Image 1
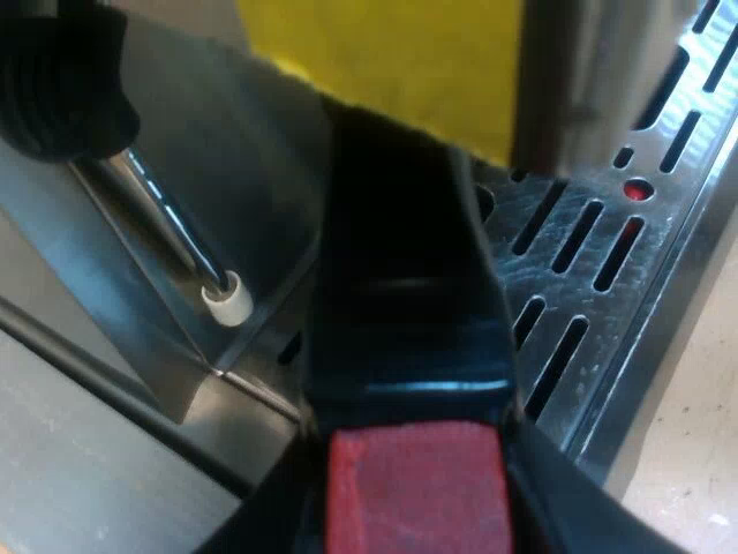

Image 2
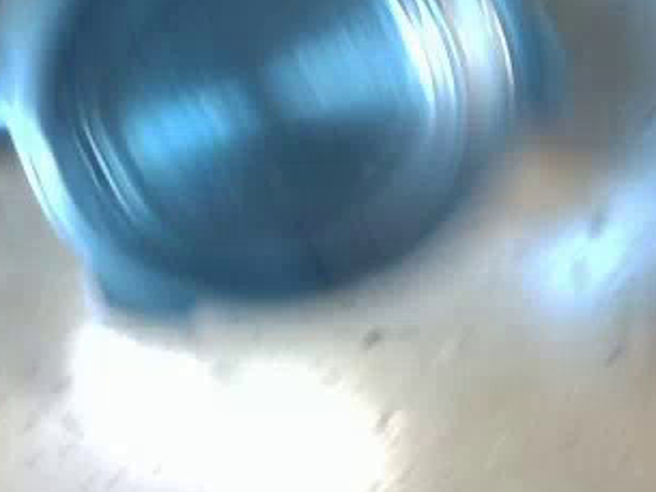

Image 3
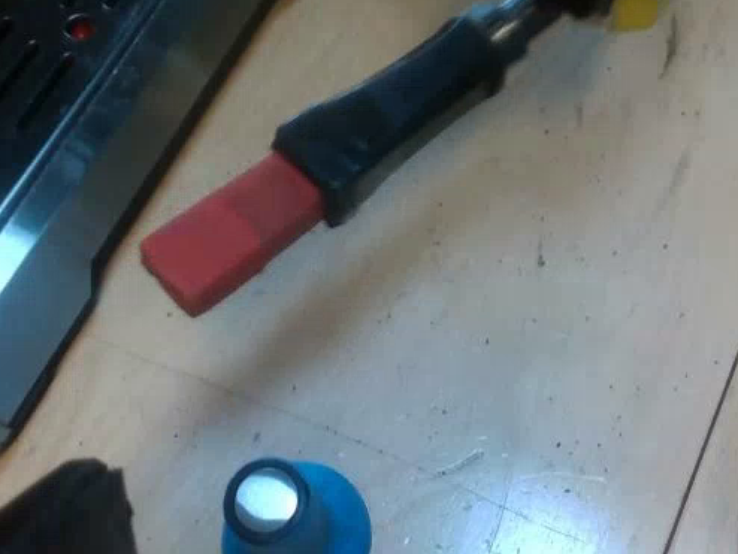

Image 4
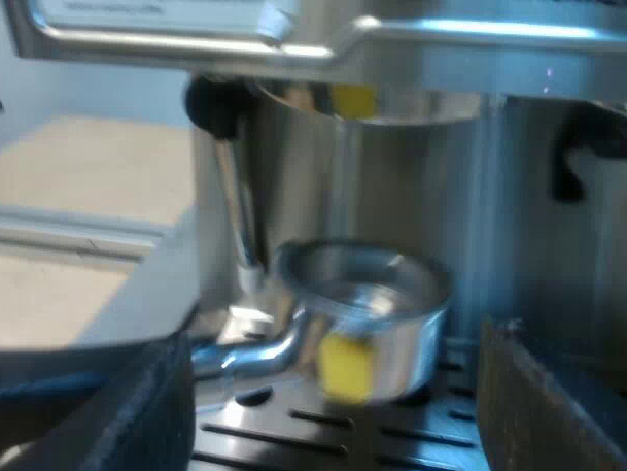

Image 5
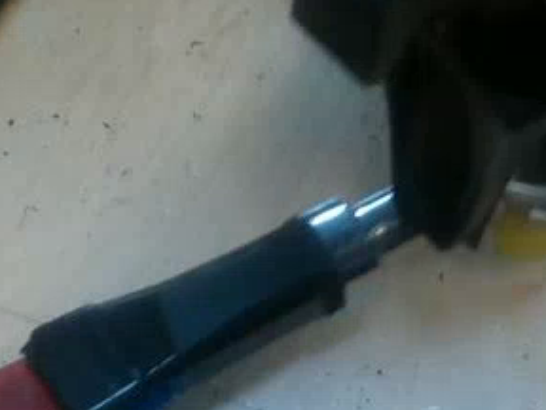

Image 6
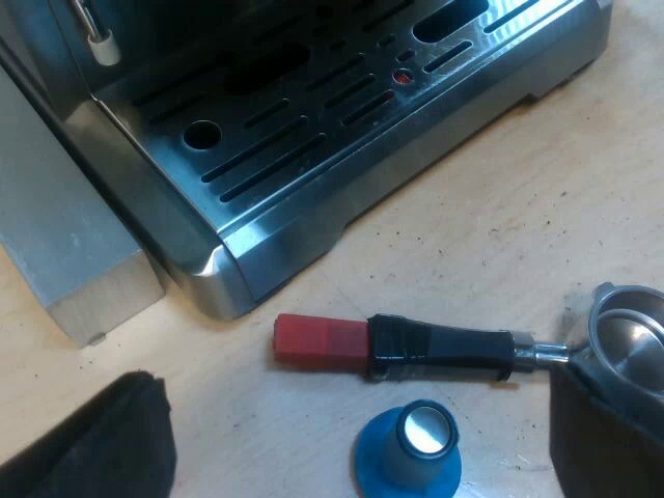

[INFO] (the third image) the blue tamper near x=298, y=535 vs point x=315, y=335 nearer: The blue tamper near x=298, y=535.
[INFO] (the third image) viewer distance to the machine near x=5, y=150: 32.6 centimetres.
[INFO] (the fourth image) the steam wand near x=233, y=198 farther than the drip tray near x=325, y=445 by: 4.3 centimetres.
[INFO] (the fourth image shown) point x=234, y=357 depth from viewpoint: 20.1 centimetres.
